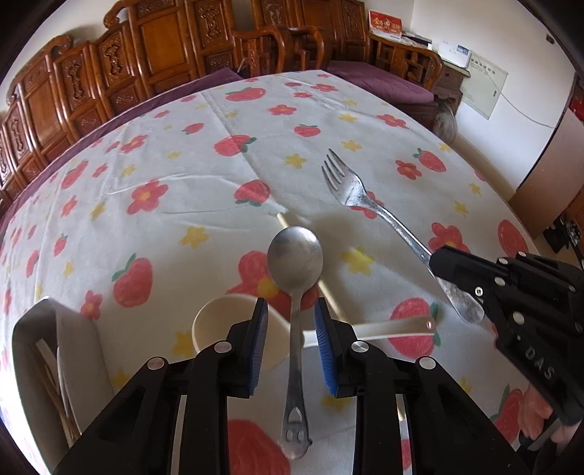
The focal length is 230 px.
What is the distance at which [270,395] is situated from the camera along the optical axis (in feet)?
0.411

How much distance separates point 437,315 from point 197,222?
0.226 metres

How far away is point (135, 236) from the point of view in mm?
187

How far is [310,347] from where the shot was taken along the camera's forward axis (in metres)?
0.142

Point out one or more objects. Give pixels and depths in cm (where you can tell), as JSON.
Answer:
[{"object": "metal spoon", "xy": [296, 267], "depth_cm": 16.3}, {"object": "grey utensil holder", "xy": [33, 365]}, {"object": "strawberry-and-flower cloth", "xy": [183, 164], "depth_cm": 24.0}, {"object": "wooden chopstick", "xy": [329, 296]}, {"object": "cream ceramic spoon", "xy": [226, 322]}]

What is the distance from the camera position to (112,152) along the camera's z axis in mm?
278

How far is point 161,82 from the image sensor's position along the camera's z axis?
68.8 centimetres

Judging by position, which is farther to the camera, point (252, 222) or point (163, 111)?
point (163, 111)

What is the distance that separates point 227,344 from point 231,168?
202 mm

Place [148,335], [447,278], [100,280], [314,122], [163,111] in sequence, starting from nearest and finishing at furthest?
1. [447,278]
2. [148,335]
3. [100,280]
4. [314,122]
5. [163,111]

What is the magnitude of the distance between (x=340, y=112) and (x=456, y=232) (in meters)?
0.256

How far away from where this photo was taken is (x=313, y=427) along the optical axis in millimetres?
113

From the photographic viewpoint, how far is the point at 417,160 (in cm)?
25.3

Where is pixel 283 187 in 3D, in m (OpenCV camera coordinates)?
(-0.008, -0.060, 0.217)

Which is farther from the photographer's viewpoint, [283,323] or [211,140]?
[211,140]

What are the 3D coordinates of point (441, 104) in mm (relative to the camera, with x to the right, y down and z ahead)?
(963, -928, 976)

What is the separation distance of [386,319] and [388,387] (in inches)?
4.13

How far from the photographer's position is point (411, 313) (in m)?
0.153
